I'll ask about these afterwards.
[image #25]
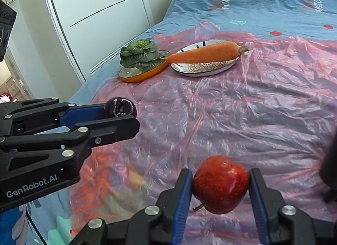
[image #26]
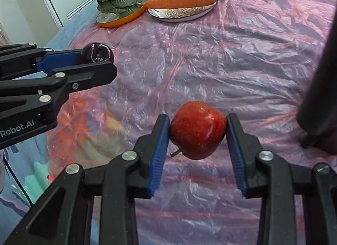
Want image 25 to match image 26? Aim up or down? down
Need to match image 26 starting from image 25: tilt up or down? down
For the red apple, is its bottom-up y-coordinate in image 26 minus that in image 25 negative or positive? positive
